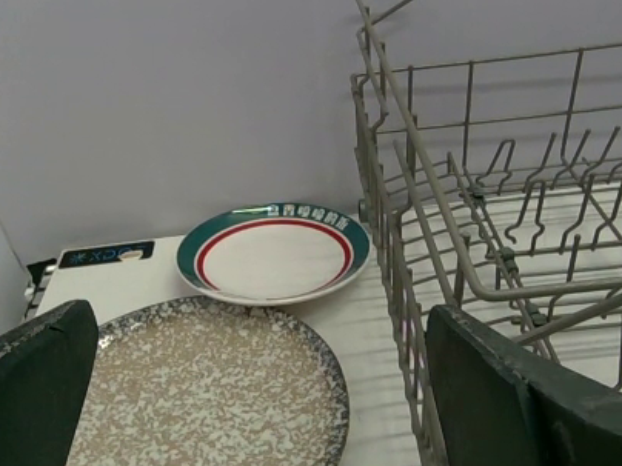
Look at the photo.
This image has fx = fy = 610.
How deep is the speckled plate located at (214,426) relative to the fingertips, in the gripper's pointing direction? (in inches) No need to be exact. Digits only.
4
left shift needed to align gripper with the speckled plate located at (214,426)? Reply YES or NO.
YES
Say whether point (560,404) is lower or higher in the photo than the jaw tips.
lower
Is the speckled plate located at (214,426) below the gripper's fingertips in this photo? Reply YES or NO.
YES
